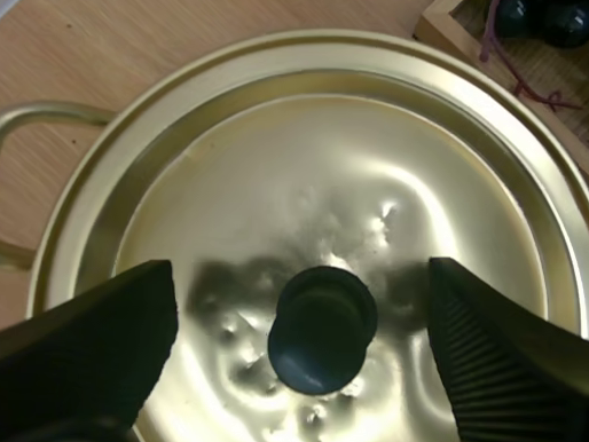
The true length of the small dark knob, not its pixel size, is 3.3 centimetres.
The small dark knob appears at a camera distance of 10.1 centimetres.
The width of the small dark knob is 2.3 centimetres.
Going straight from the lid at (361, 154) to the small dark knob at (323, 330) covers 5.4 centimetres.
